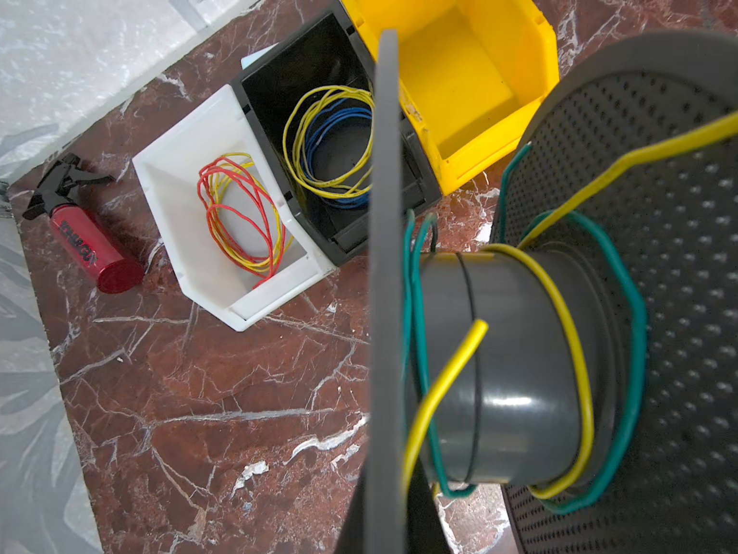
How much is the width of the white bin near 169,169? 12.1 cm.
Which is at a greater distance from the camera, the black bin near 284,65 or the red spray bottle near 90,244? The red spray bottle.
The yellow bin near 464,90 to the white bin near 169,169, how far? 30.9 cm.
